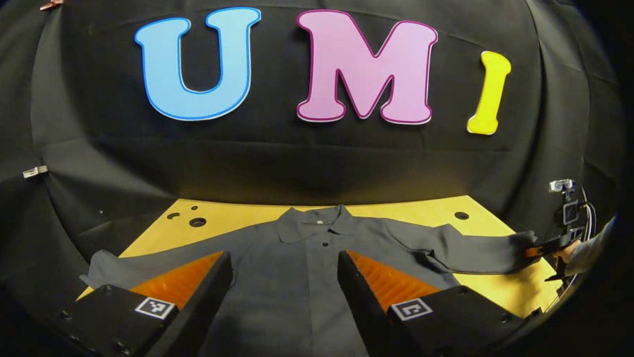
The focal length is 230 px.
Taking the surface at [315, 106] as the reference, how far behind it is the surface at [155, 218] in depth?
5.1 inches

From this vantage point, how far off is the surface at [414, 100]?
20.6 inches

Need the closer of the surface at [243, 104] and the surface at [369, 154] to the camera.
the surface at [243, 104]

Let me know the depth of the surface at [130, 197].
22.9 inches

What's the camera's distance to the surface at [110, 74]?
14.3 inches

